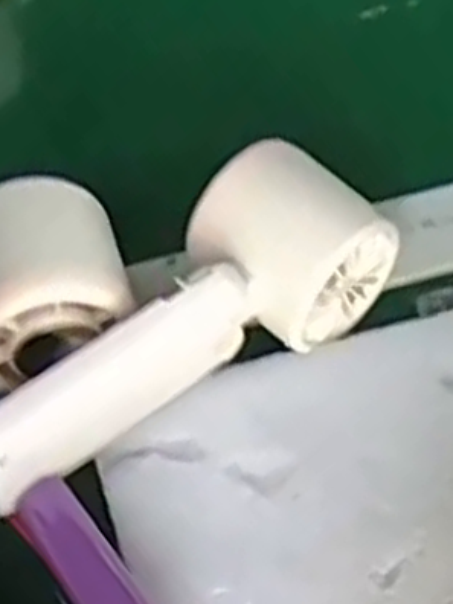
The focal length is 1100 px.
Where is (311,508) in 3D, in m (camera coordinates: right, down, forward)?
(0.027, 0.066, 0.346)

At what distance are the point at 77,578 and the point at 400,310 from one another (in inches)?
6.54

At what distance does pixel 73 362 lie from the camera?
33.1 centimetres

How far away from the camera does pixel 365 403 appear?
371 millimetres

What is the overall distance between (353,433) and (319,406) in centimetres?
1.5

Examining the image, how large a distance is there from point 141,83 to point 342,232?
331 mm

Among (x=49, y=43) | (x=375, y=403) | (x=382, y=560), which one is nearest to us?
(x=382, y=560)

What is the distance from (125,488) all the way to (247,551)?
0.150 ft

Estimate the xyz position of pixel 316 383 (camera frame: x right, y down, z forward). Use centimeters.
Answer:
(3.1, 2.8, 37.5)

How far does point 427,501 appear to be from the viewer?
1.142 feet

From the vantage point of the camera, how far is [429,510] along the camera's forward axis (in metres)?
0.346

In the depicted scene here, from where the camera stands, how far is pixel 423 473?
1.163 feet

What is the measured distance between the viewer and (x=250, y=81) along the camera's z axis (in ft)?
2.205

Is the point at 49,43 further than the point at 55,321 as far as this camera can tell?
Yes

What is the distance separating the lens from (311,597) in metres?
0.329

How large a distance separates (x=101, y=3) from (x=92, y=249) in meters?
0.318

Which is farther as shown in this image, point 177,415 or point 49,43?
point 49,43

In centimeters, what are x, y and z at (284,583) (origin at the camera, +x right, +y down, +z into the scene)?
(1.8, 8.7, 33.1)

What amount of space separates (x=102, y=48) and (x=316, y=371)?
0.348 meters

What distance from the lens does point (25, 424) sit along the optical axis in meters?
0.318

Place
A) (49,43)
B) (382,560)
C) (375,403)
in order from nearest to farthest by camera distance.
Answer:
1. (382,560)
2. (375,403)
3. (49,43)

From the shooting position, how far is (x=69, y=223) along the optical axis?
38.0 centimetres
